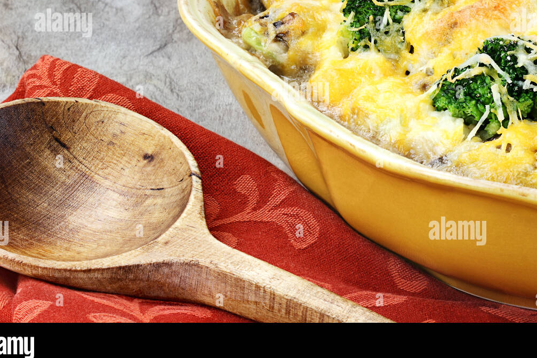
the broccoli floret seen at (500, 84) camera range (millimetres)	328
